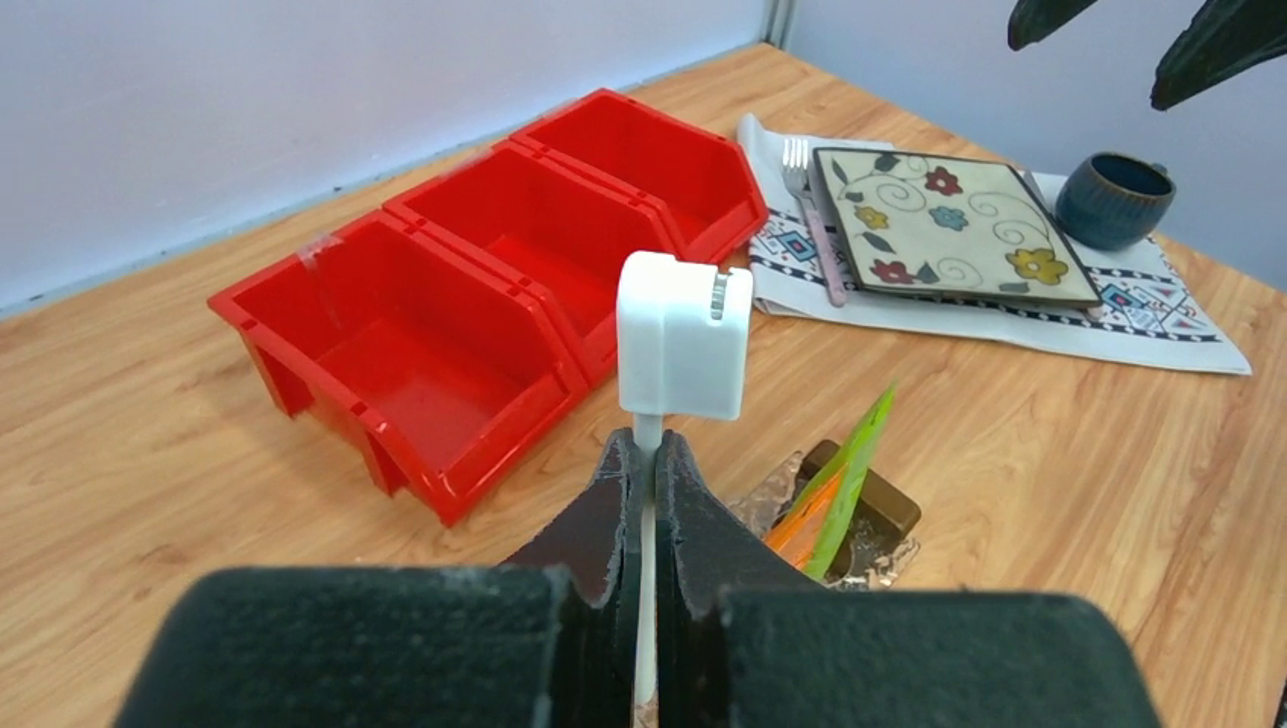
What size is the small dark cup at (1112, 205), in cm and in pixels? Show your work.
True size ~ 9.7 cm
Edges: (1098, 250), (1129, 156)
Apparent size = sqrt((1129 - 1098)**2 + (250 - 156)**2) = 99 px
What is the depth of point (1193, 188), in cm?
66.8
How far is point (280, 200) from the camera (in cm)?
55.9
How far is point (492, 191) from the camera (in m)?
0.500
